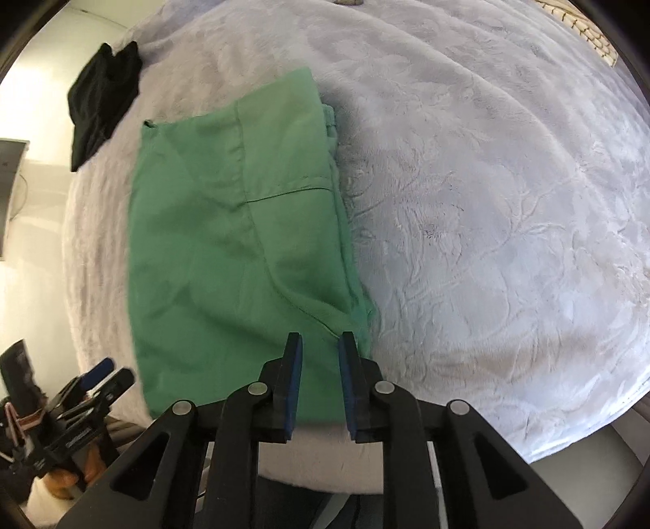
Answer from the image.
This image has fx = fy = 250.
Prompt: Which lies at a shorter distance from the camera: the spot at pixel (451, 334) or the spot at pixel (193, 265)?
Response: the spot at pixel (451, 334)

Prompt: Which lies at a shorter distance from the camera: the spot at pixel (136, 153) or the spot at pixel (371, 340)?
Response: the spot at pixel (371, 340)

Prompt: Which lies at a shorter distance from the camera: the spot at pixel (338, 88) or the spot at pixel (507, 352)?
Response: the spot at pixel (507, 352)

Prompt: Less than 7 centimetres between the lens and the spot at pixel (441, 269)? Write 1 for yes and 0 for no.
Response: 0

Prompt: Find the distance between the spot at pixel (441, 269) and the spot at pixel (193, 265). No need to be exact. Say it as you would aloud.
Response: nineteen centimetres

